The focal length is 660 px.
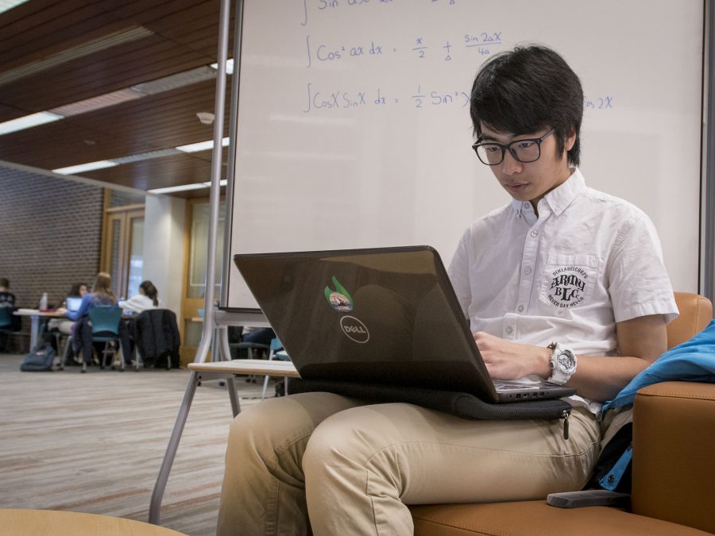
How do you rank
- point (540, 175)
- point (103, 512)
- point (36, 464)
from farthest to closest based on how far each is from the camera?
1. point (36, 464)
2. point (103, 512)
3. point (540, 175)

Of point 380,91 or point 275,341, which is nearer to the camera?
point 380,91

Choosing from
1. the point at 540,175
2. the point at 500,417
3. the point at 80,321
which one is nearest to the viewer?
the point at 500,417

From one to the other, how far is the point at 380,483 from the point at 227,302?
129 cm

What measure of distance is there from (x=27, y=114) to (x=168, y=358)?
381 centimetres

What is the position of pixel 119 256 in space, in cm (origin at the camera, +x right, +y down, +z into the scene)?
(-413, -21, 1139)

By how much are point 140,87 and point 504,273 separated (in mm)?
5392

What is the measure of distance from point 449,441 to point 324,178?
1.20 metres

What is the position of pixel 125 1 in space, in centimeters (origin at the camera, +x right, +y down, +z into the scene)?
(-153, -176, 434)

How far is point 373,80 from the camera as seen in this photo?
2017mm

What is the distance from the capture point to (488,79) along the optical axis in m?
1.26

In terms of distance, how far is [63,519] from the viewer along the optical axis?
0.88 metres

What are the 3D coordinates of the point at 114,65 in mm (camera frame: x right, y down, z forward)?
(-2016, -1683, 5451)

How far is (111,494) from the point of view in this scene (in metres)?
2.67

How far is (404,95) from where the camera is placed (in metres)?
1.97

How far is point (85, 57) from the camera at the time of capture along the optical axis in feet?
17.4

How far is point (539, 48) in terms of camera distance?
126cm

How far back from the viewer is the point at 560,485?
109cm

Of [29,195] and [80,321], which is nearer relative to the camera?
[80,321]

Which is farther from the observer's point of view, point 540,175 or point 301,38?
point 301,38

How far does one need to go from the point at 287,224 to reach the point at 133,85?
175 inches

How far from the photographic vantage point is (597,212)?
1303 mm

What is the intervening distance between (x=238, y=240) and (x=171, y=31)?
3200mm
